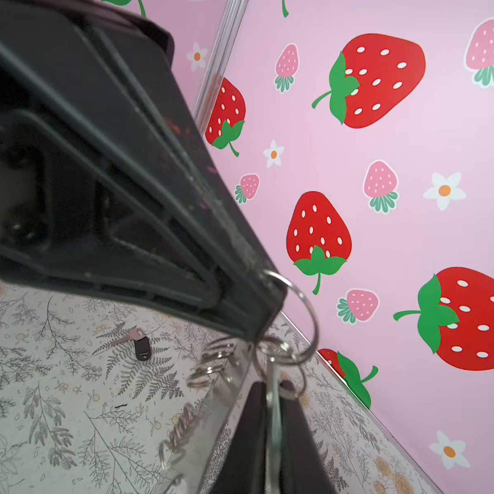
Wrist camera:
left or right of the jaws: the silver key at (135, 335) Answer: The answer is left.
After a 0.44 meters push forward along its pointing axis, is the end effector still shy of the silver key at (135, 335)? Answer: No
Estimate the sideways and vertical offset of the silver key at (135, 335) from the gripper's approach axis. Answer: You'd move 0.224 meters left and 0.253 meters down.
